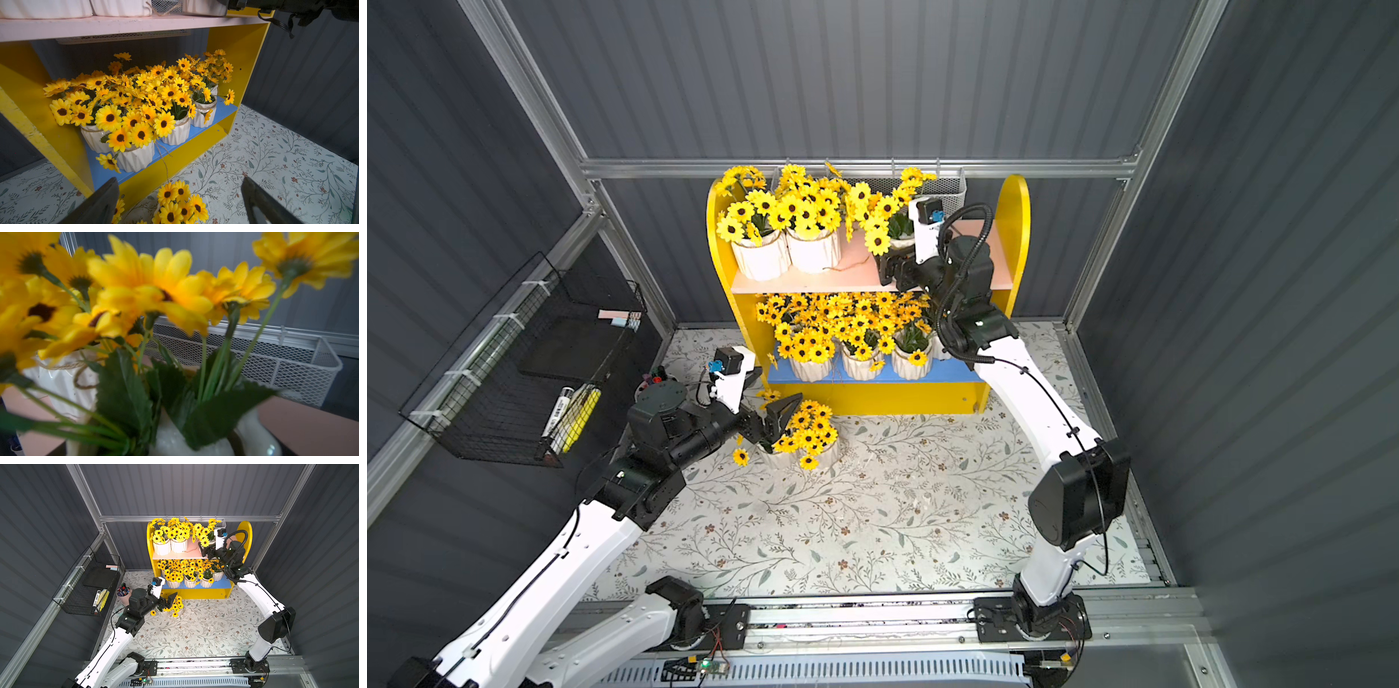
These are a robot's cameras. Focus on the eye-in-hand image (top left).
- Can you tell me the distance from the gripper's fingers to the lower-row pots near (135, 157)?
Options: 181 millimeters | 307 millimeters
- 181 millimeters
